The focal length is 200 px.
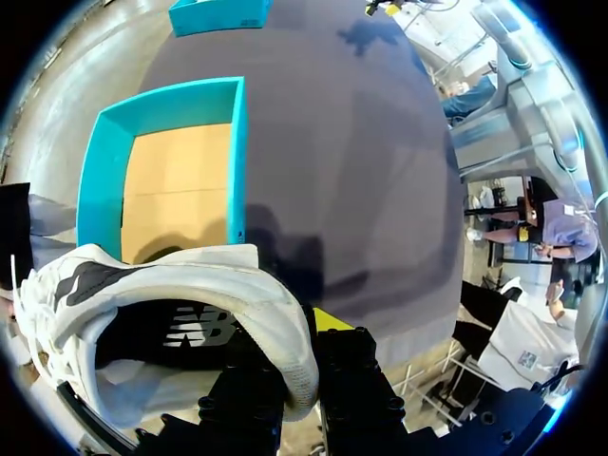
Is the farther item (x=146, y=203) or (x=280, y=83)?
(x=280, y=83)

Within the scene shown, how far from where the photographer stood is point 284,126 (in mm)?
380

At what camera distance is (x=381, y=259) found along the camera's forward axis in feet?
1.383

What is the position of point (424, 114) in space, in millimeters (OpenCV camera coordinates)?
(386, -375, 469)

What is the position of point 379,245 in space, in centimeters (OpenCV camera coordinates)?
(17.0, 2.9, 42.1)

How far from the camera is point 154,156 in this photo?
0.317 metres

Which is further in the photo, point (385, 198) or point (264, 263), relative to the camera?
point (385, 198)

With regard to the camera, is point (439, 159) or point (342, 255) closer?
point (342, 255)

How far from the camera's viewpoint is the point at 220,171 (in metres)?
0.350

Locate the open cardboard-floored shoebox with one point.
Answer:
(115, 142)

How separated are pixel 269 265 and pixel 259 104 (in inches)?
13.50

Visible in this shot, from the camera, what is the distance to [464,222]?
49.4 cm

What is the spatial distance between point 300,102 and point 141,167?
0.384 metres

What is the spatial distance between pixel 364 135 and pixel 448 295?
1.735 ft

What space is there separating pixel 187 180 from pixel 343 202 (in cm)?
31.7

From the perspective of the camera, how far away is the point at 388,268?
16.75 inches

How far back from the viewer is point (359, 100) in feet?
1.376

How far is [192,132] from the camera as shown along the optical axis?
0.336 meters
